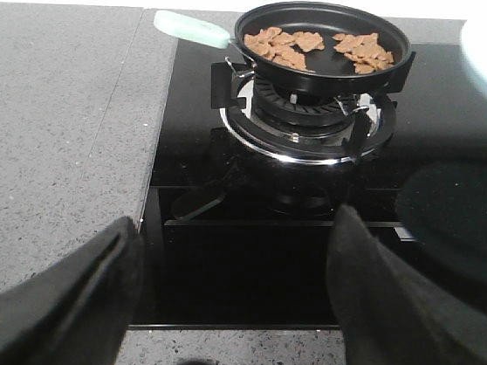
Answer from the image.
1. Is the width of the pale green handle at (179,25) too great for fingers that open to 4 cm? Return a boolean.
false
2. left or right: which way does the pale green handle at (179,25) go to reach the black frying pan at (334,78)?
right
